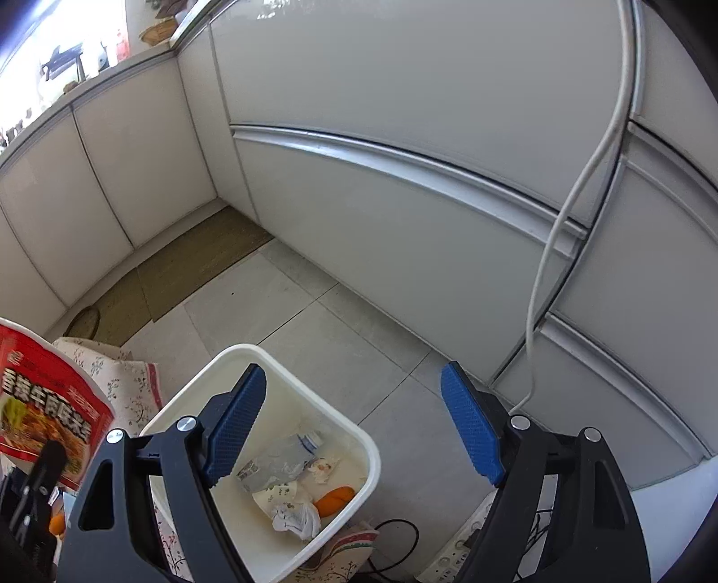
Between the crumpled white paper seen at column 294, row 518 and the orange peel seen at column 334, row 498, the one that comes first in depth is the crumpled white paper.
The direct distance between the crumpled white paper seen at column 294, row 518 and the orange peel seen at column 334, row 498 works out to 9 cm.
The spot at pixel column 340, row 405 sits 51 cm from the camera.
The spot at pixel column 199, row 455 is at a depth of 6 cm.
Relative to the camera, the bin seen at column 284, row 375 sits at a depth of 27 cm.
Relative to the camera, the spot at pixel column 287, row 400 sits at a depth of 38 cm.
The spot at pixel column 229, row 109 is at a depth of 49 cm.
